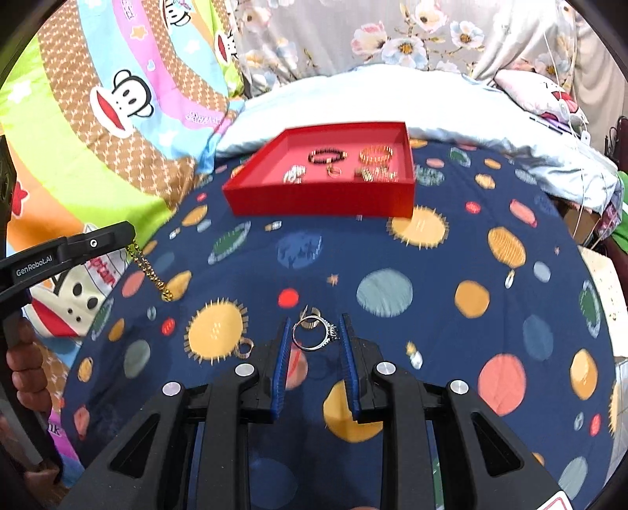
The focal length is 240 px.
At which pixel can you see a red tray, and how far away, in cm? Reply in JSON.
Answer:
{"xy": [318, 200], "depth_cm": 27.2}

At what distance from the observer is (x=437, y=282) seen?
19.9 cm

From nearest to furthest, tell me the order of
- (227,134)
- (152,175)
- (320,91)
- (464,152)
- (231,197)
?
(231,197) → (464,152) → (152,175) → (227,134) → (320,91)

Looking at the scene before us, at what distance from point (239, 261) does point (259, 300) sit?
0.065 m

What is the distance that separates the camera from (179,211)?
1.317ft

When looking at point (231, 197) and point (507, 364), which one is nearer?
point (507, 364)

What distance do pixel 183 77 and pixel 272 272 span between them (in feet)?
2.637

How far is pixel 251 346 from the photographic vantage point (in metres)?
0.195

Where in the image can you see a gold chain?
[151,270]

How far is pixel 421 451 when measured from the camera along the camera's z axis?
0.042 metres

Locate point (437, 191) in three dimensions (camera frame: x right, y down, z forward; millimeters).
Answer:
(162, -97, 286)

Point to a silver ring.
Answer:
(311, 334)

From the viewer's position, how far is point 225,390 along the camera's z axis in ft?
0.210

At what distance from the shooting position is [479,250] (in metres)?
0.211

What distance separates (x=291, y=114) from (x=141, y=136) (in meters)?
0.384

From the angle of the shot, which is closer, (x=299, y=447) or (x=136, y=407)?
(x=299, y=447)

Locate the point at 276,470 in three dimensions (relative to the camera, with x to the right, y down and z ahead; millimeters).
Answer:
(-27, 144, 123)

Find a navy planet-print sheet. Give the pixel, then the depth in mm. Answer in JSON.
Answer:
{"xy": [392, 251], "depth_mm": 233}

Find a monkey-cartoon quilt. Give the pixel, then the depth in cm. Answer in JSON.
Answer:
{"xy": [130, 130], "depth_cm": 37.9}

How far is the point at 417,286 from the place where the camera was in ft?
0.661

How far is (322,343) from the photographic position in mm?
186

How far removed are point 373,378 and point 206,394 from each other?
0.186 ft
